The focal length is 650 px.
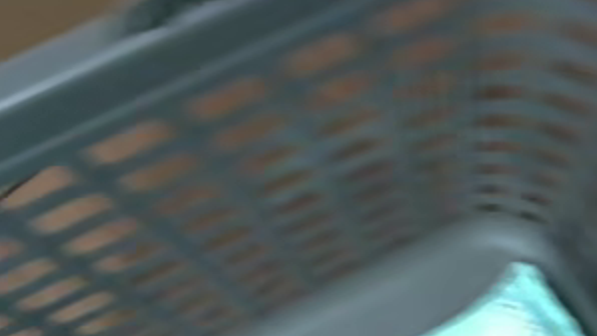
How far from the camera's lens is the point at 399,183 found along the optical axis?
312 millimetres

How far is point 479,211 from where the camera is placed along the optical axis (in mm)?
373

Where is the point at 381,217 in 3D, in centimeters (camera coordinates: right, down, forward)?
(4.4, 2.6, 33.8)

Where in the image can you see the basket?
[353, 95]

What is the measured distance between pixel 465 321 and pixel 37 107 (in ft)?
0.880

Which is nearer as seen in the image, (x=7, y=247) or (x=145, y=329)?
(x=7, y=247)

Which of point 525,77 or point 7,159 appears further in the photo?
point 525,77

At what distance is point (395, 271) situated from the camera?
390mm

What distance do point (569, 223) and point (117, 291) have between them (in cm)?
23.0

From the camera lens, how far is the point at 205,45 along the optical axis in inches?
7.74

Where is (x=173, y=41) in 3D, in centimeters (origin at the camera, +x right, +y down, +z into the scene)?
(-3.4, -3.6, 19.2)

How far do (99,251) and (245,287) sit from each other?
0.098 meters

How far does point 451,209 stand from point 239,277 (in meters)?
0.122

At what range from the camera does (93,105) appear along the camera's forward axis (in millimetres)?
201

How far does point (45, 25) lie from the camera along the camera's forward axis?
0.528m

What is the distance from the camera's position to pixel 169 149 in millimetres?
231

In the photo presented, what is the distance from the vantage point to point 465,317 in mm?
373

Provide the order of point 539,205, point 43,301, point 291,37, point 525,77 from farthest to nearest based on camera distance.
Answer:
1. point 539,205
2. point 43,301
3. point 525,77
4. point 291,37
